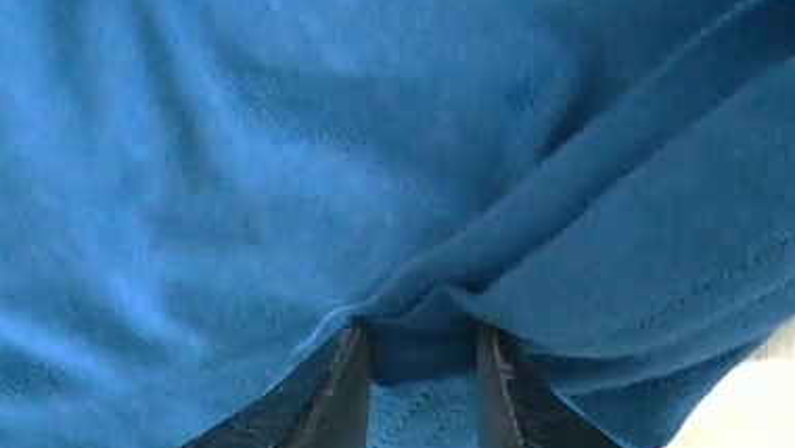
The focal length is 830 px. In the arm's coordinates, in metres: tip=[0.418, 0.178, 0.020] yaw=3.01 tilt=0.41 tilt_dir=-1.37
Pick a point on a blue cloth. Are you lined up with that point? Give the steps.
Blue cloth: pixel (185, 61)
Where the gripper would land: (420, 342)
Gap right in the image ≈ -0.036 m
Gap up in the image ≈ 0.052 m
Image right, in the arm's axes = (cos(yaw), sin(yaw)) = (cos(3.01), sin(3.01)) = (-0.991, 0.131)
Image up, in the arm's axes = (-sin(yaw), cos(yaw)) = (-0.131, -0.991)
Move = gap right * image right + gap up * image up = -0.036 * (-0.991, 0.131) + 0.052 * (-0.131, -0.991) = (0.029, -0.056) m
Goal = tip + move = (0.418, 0.178) + (0.029, -0.056) = (0.447, 0.122) m
Length of the move = sqrt(0.029^2 + (-0.056)^2) = 0.063 m
Lined up (within 0.02 m)? 0.063 >= 0.02, so no
